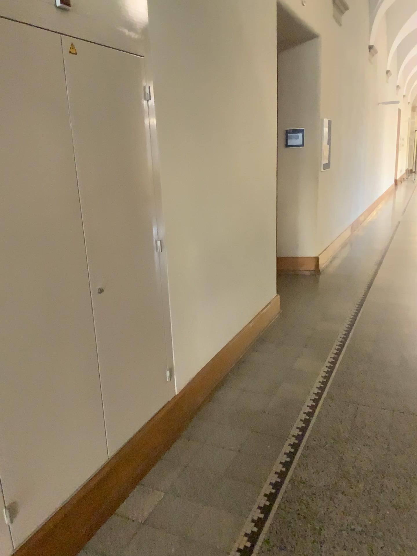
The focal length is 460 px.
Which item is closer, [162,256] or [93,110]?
[93,110]

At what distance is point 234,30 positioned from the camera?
9.84 ft

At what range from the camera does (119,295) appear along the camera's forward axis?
6.66 ft

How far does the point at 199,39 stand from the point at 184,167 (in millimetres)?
717

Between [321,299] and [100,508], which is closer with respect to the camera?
[100,508]

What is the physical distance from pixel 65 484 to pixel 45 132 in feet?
4.34

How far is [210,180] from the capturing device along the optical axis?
9.34 ft

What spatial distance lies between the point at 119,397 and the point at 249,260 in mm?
1723

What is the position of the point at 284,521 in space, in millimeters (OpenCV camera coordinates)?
(325, 1054, 1949)

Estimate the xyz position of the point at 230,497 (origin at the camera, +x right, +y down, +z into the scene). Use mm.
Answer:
(102, 1015, 2076)

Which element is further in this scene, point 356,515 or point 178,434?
point 178,434

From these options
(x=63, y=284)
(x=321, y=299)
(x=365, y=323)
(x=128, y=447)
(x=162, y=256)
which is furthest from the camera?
(x=321, y=299)

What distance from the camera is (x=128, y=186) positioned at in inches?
80.4

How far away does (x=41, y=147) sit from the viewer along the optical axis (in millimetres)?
1555

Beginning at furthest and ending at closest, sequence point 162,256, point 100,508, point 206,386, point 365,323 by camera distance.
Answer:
point 365,323 > point 206,386 > point 162,256 > point 100,508

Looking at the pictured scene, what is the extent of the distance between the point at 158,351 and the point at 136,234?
65 cm

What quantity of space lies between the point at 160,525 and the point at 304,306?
2924 millimetres

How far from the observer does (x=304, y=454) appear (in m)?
2.36

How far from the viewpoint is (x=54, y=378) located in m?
1.70

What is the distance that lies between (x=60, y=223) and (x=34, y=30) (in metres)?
0.64

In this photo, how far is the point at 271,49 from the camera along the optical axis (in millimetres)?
3381

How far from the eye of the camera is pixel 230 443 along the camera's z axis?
8.08 feet

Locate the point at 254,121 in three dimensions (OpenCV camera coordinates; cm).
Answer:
(34, -109, 335)
